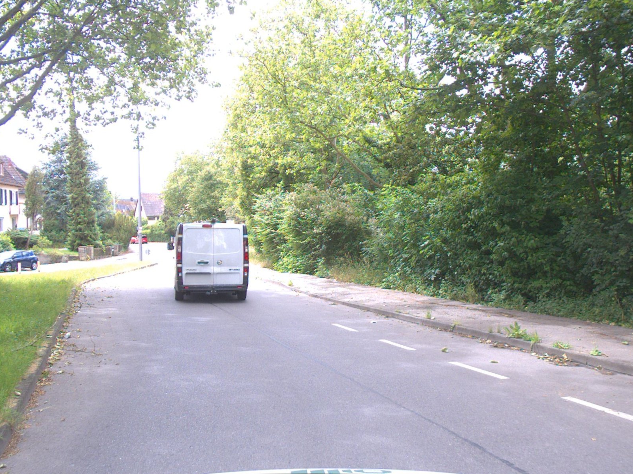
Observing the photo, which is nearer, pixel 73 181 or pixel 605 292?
pixel 605 292

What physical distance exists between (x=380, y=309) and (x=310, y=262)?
40.4ft

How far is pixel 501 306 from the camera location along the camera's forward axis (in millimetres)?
13404

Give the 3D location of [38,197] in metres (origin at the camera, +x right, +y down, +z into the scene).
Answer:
(-28.04, -3.83, 64.13)

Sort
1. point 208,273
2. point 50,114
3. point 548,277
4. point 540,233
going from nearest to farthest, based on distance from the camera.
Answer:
point 548,277, point 540,233, point 208,273, point 50,114

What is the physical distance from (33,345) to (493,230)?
32.7 ft

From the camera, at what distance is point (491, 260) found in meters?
14.7

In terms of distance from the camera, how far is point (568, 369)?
304 inches

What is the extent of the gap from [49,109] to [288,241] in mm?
14485

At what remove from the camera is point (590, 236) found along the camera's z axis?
443 inches

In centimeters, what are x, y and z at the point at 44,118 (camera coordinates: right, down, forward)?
(-829, -346, 1935)

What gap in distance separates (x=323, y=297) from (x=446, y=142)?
21.5 ft

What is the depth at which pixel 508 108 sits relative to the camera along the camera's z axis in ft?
41.0

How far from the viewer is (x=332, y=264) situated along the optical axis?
25235 millimetres

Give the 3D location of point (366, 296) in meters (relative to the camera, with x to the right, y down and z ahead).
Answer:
(1.29, 1.46, 16.52)

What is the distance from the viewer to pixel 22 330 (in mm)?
8659

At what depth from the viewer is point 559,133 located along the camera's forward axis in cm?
1526

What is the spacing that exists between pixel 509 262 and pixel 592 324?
337cm

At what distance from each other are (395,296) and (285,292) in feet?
13.2

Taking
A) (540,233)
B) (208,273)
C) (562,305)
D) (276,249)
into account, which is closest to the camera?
(562,305)

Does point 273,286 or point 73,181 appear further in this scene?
point 73,181

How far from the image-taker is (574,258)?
1248 centimetres

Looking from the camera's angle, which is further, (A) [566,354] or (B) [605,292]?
(B) [605,292]
